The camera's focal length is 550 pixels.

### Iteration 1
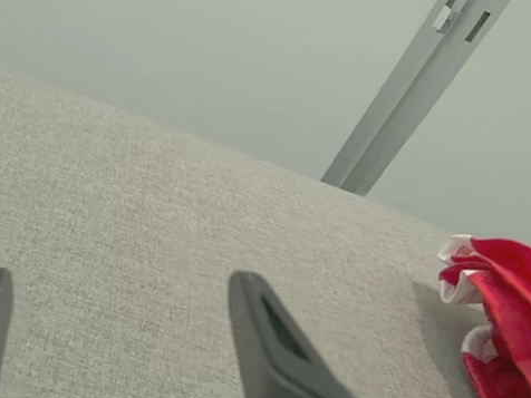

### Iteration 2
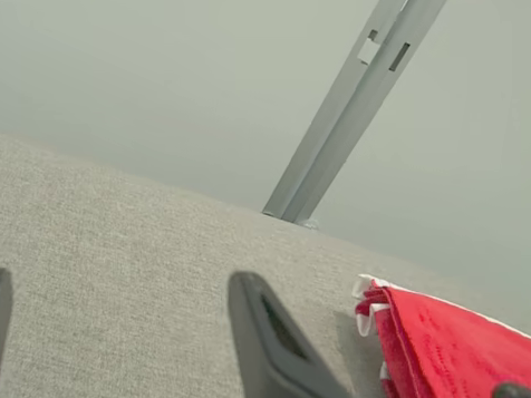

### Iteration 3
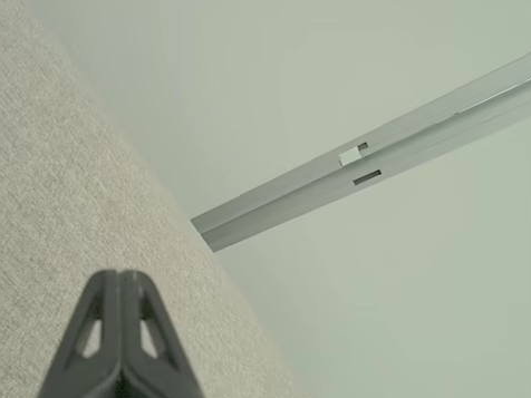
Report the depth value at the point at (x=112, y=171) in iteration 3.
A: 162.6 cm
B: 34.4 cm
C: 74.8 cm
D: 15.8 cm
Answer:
B
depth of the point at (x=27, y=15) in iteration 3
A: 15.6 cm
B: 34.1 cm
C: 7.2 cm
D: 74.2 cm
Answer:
B
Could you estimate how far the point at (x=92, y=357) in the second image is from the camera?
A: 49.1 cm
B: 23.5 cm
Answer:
B
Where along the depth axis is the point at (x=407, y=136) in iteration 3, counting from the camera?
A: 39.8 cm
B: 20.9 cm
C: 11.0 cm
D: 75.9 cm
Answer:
D
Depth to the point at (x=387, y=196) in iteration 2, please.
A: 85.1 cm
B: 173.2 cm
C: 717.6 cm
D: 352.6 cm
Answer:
A
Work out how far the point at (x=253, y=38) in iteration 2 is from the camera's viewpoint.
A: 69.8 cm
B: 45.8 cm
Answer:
A
